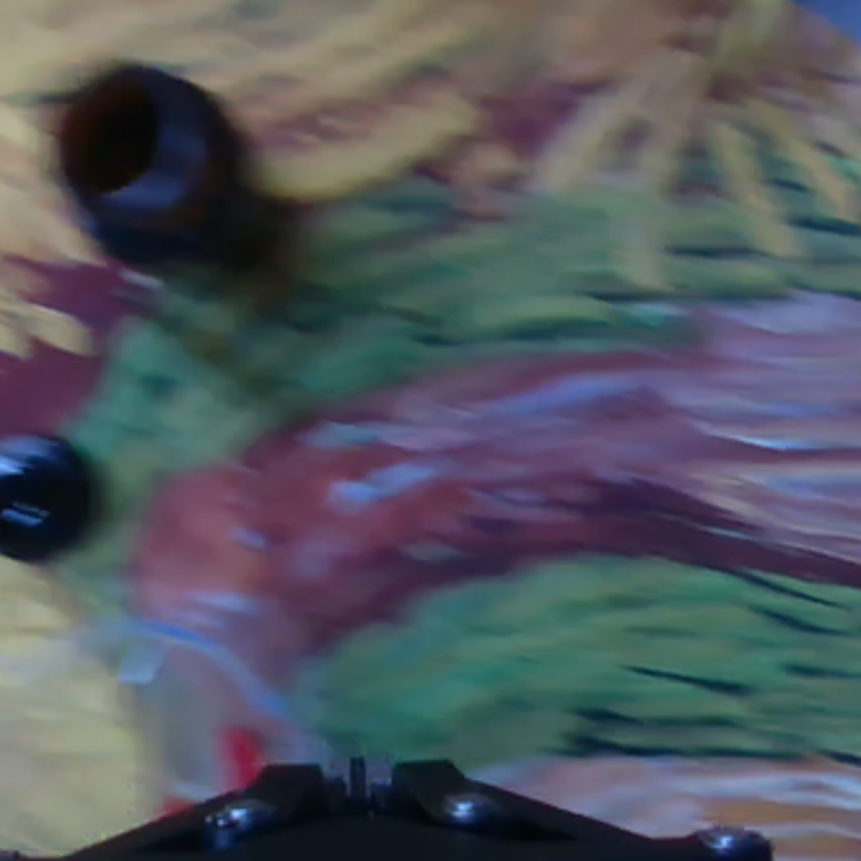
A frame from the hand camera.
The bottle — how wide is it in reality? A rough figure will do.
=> About 2 inches
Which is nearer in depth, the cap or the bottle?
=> The bottle
